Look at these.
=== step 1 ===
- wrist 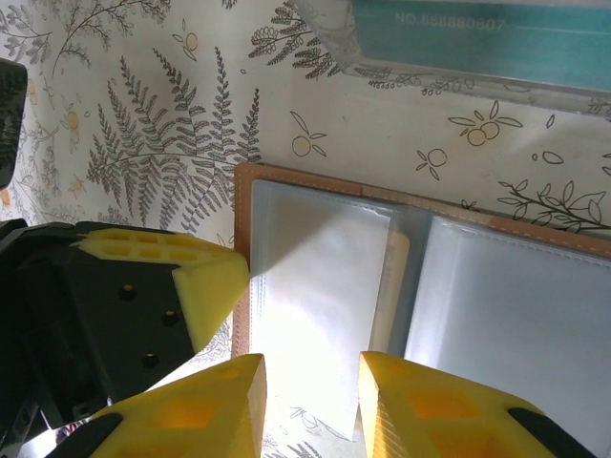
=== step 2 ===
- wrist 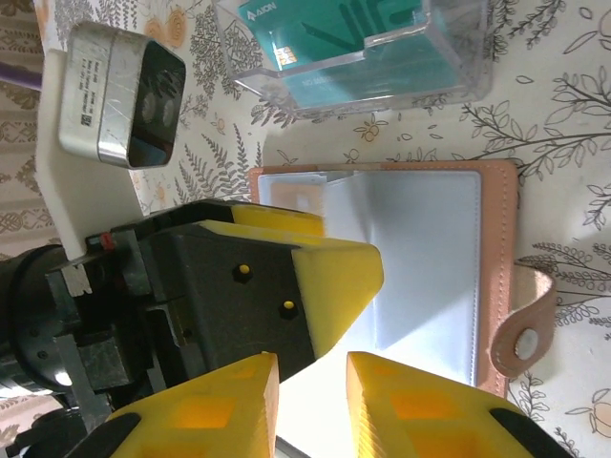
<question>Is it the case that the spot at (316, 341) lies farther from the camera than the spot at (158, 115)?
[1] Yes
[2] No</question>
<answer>[2]</answer>
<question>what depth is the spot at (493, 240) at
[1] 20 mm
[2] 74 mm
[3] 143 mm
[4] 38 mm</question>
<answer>[3]</answer>
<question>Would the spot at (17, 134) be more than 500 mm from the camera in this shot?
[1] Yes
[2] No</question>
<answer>[1]</answer>
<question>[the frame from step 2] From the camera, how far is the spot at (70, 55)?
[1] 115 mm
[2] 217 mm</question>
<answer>[1]</answer>
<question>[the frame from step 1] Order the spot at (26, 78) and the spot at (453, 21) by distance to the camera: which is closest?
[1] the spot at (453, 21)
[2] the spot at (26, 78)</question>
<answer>[1]</answer>
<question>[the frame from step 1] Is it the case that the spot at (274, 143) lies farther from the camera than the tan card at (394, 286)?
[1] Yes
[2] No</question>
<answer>[1]</answer>
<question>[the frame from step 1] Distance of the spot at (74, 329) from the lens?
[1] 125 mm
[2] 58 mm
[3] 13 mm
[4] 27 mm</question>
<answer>[1]</answer>
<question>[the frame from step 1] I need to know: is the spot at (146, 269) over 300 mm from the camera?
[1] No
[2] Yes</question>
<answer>[1]</answer>
